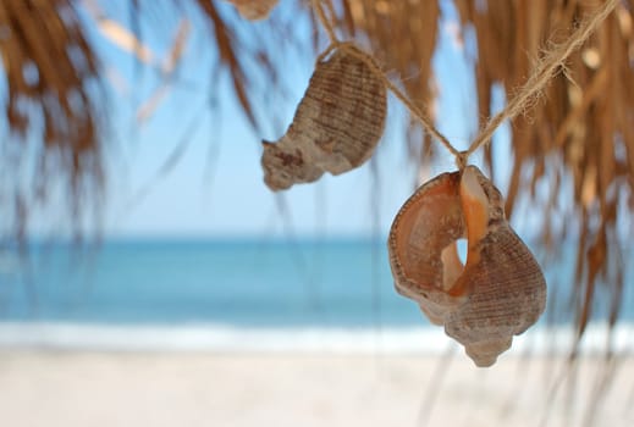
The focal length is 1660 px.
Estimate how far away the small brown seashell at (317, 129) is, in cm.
70.1
